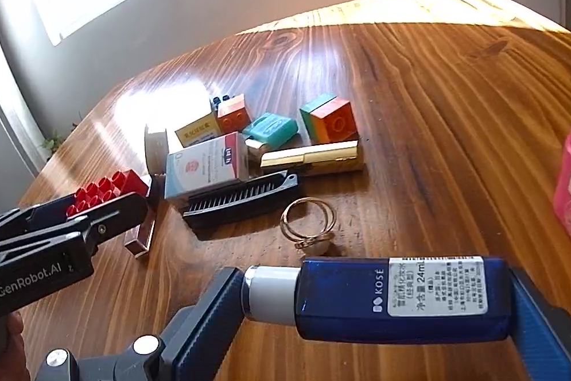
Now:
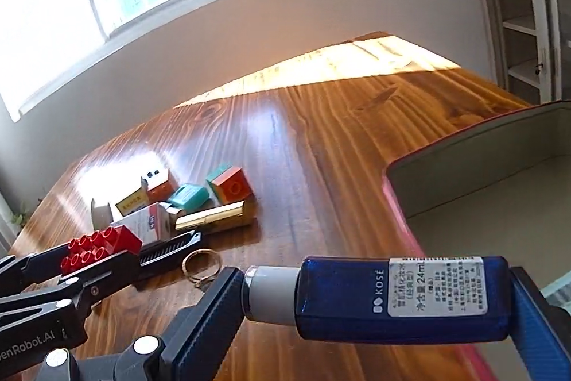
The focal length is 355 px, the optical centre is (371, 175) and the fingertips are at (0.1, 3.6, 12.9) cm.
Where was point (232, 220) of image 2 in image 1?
[336, 163]
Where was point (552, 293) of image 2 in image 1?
out of view
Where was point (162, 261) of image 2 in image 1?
[242, 205]
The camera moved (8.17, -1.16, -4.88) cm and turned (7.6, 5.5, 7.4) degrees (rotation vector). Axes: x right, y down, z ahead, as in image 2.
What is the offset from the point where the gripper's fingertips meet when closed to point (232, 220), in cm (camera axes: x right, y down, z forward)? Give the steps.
Same point in image 1: (336, 163)
Lens distortion: too large to triangulate
Estimated depth ≈ 31.0 cm
Right of the camera ≈ -12.9 cm
Down from the camera ≈ 4.2 cm
Offset = (right, down, depth) - fingertips = (-12.9, 4.2, 31.0) - (0.1, 3.6, 12.9) = (-13.0, 0.6, 18.1) cm
Between the fingers? no
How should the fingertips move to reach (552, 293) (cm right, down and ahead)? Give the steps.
Same point in image 1: out of view, so can't triangulate
Estimated depth ≈ 16.1 cm
Right of the camera ≈ 9.5 cm
Down from the camera ≈ 6.1 cm
Offset = (right, down, depth) - fingertips = (9.5, 6.1, 16.1) - (0.1, 3.6, 12.9) = (9.4, 2.5, 3.2) cm
Between the fingers? no
